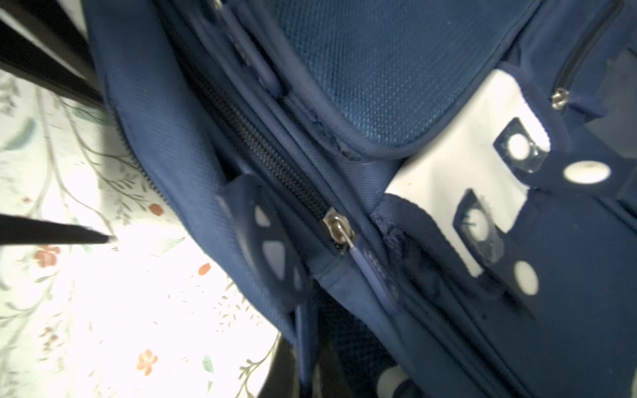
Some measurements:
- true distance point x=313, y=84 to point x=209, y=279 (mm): 136
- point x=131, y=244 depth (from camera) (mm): 146
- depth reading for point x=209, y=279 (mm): 151
